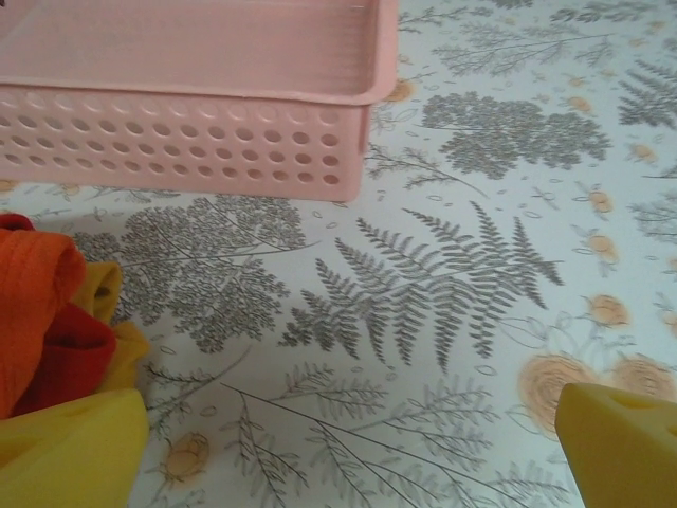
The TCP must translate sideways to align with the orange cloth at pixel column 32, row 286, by 9.5 centimetres left.
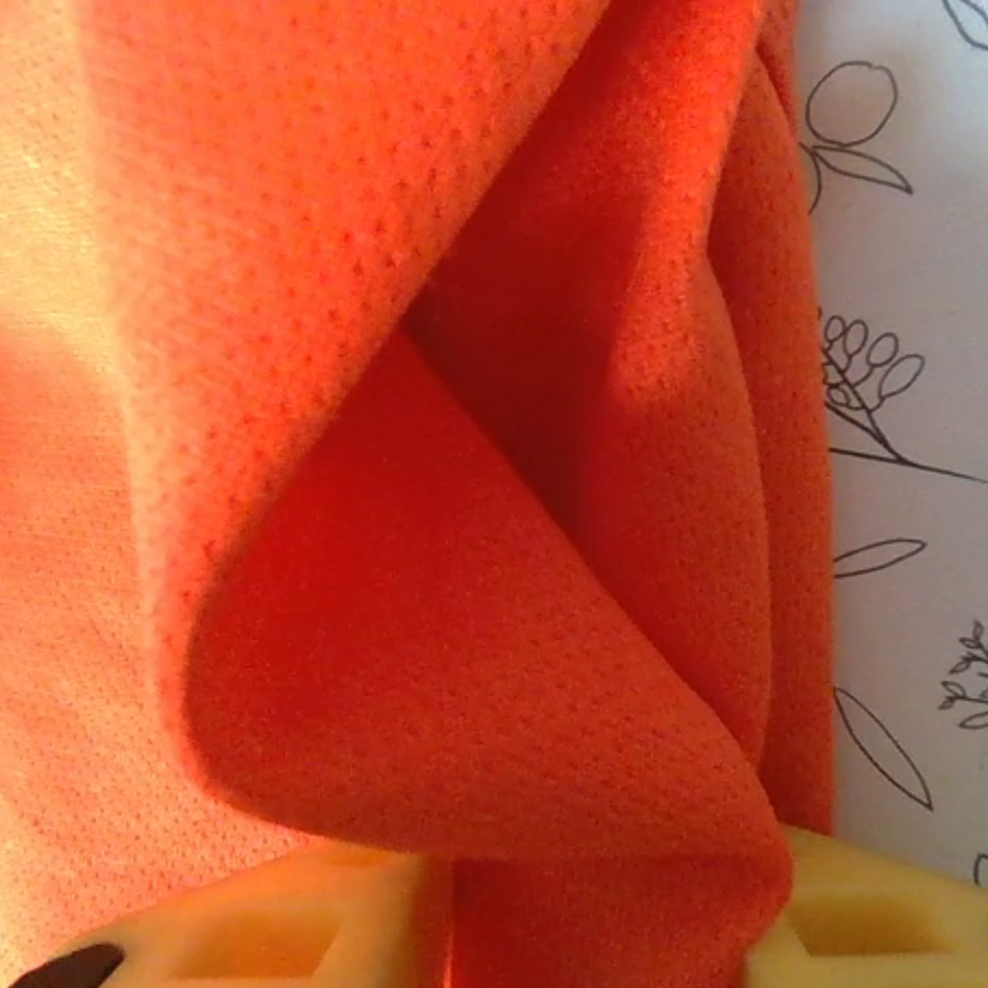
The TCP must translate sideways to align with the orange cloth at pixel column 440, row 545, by 1.1 centimetres left.
